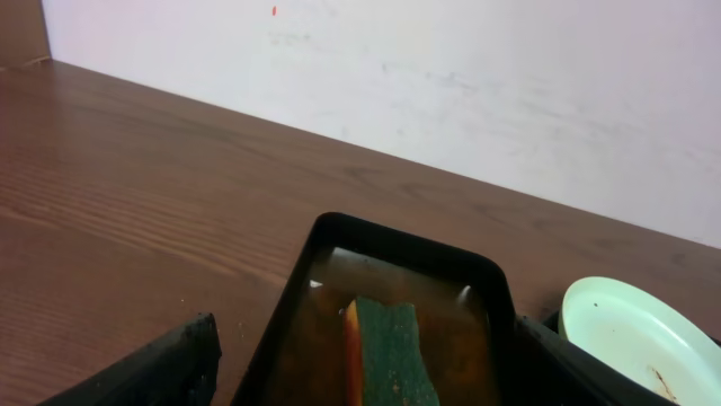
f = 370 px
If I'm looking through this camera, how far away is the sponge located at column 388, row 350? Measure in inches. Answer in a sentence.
From where the picture was taken, the sponge located at column 388, row 350 is about 10.1in away.
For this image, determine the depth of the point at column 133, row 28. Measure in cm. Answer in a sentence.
In this image, the depth of the point at column 133, row 28 is roughly 54.7cm.
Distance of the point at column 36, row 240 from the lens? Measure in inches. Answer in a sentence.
The point at column 36, row 240 lies at roughly 11.5in from the camera.
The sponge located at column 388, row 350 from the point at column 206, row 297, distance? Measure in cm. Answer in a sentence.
distance from the sponge located at column 388, row 350 to the point at column 206, row 297 is roughly 14.9cm
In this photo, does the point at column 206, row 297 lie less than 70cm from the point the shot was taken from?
Yes.
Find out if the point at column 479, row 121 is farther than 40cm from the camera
Yes.
